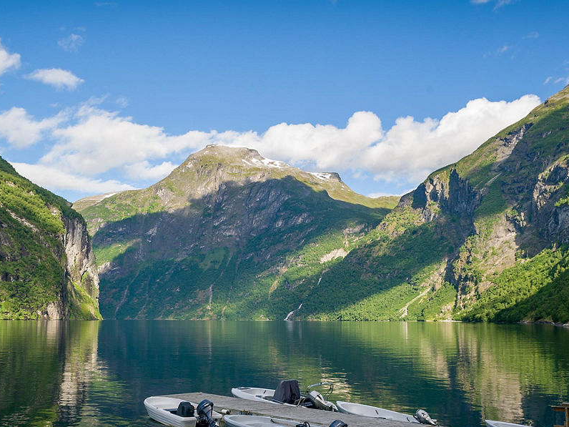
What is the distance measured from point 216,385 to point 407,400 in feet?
65.9

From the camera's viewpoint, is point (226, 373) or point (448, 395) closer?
point (448, 395)

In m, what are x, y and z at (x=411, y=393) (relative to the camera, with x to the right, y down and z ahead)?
(12.35, 17.67, 57.06)

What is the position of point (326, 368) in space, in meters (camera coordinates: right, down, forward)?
(5.66, 21.42, 79.31)

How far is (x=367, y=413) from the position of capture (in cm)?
4413

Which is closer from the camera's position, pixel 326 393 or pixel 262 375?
pixel 326 393

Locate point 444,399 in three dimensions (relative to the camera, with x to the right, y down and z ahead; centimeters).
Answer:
(1445, 1693, 5296)

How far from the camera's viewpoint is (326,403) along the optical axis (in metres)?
45.5

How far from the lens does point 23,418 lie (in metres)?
40.1

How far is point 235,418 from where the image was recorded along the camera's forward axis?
3911cm

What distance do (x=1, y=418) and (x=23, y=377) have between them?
2363 cm

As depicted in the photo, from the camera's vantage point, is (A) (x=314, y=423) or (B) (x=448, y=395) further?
(B) (x=448, y=395)

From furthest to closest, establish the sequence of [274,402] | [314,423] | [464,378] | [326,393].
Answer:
[464,378] > [326,393] > [274,402] > [314,423]

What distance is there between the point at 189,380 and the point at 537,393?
3557 cm

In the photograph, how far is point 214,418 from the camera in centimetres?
4116

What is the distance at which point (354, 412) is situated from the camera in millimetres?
44864

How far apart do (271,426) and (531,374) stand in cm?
4425

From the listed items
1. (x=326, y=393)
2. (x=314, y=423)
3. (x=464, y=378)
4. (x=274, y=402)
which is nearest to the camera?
(x=314, y=423)

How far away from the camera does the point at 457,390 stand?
5852 cm

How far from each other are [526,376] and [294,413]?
3758 centimetres

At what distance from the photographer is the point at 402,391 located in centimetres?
5800

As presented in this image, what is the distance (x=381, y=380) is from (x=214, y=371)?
21.8 m

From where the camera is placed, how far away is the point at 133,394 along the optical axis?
5408 cm
